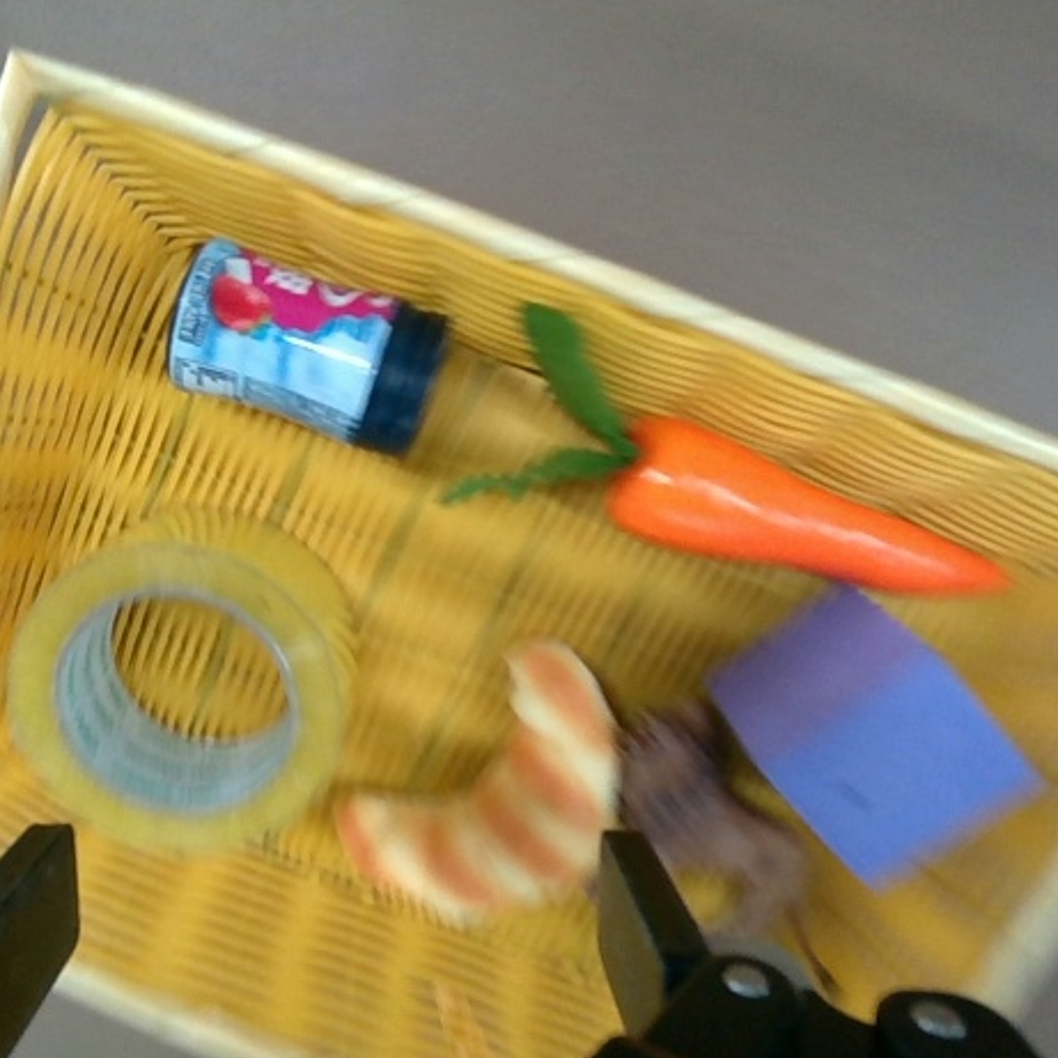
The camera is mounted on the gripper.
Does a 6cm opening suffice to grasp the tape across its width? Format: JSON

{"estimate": false}

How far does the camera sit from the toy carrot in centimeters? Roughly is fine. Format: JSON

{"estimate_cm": 28}

